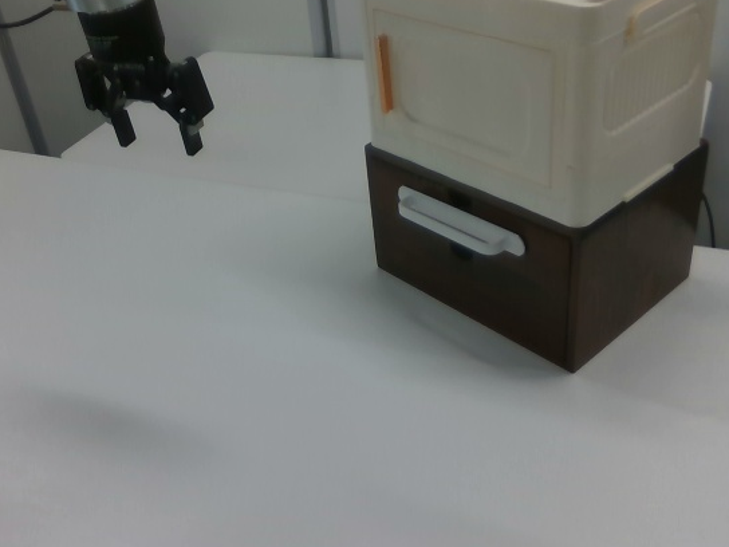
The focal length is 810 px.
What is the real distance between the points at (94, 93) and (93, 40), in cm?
9.2
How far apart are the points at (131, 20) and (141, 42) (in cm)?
2.3
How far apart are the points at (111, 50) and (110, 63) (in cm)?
1.5
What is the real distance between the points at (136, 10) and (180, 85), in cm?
8.2
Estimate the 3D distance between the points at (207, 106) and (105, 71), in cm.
11.5
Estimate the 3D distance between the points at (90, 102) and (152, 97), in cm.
9.5
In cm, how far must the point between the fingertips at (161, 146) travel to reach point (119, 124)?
5.2
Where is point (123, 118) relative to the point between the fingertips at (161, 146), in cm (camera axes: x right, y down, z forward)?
-4.2, -3.1, 0.4
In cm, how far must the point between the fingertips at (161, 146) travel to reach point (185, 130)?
5.8
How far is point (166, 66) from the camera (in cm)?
81.1
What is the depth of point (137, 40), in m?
0.786
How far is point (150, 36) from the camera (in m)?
0.795
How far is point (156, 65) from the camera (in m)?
0.808
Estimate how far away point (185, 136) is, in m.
0.846
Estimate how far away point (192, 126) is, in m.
0.842
